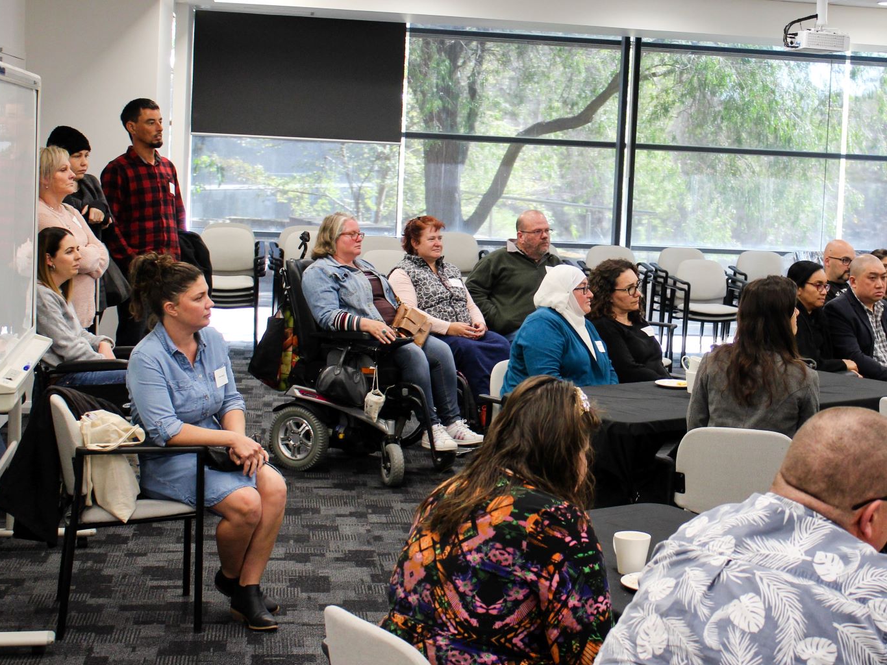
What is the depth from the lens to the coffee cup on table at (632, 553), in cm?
231.2
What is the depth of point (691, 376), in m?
4.598
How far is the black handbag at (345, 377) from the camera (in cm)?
532.0
